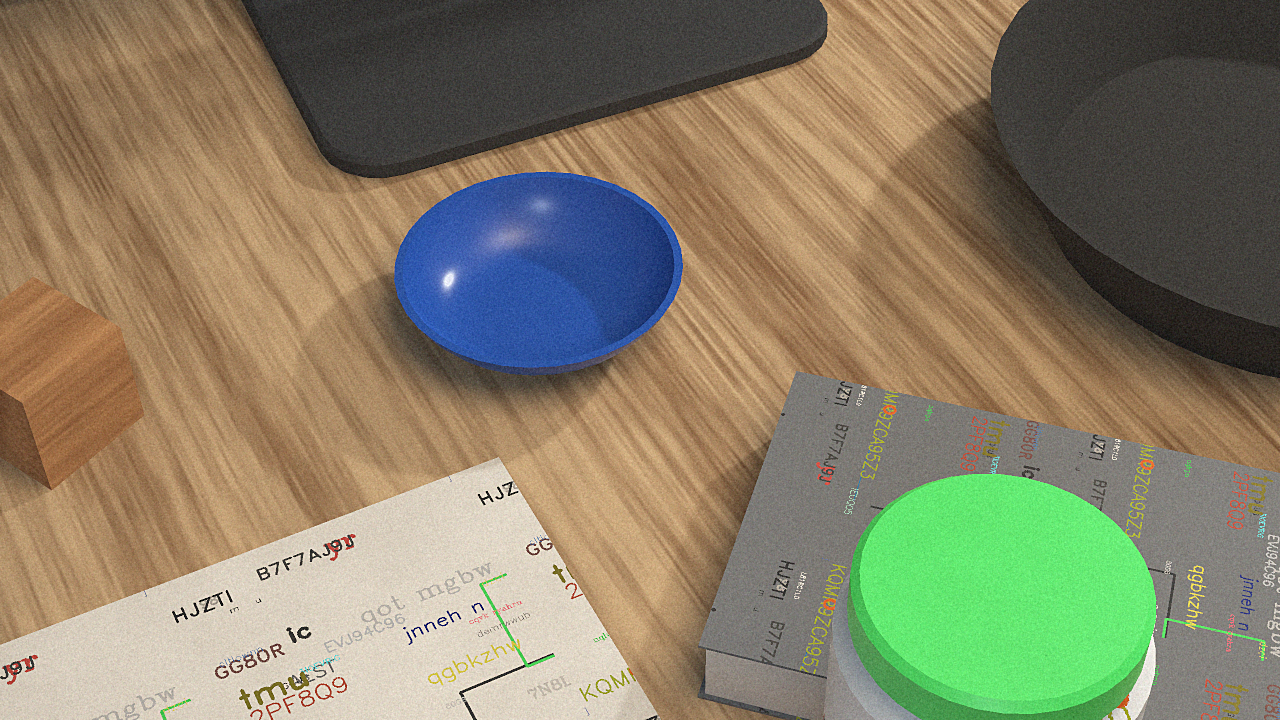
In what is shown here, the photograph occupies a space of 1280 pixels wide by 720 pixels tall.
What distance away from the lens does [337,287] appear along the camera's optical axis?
2.396 feet

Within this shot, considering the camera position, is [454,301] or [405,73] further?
[405,73]

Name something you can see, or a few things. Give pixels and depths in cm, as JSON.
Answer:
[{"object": "bowl", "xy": [538, 272], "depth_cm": 72.9}]

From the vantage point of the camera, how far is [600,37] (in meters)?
0.819

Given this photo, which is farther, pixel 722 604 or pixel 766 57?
pixel 766 57

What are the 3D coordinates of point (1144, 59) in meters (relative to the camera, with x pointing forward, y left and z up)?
(0.812, -0.205, 0.122)

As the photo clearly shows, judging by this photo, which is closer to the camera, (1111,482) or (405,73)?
(1111,482)

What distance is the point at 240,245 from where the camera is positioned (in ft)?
2.451

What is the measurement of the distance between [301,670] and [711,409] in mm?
168

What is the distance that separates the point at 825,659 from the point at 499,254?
225 mm

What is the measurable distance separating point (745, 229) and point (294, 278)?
16.9 centimetres

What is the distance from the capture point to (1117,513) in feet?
2.022

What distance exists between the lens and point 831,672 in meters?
0.464

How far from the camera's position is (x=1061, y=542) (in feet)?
1.484

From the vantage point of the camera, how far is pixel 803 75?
816mm

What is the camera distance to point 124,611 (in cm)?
62.6

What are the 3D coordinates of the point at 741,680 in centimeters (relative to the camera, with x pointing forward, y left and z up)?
(59.1, -3.0, -9.5)

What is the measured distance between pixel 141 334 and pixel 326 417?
0.082m
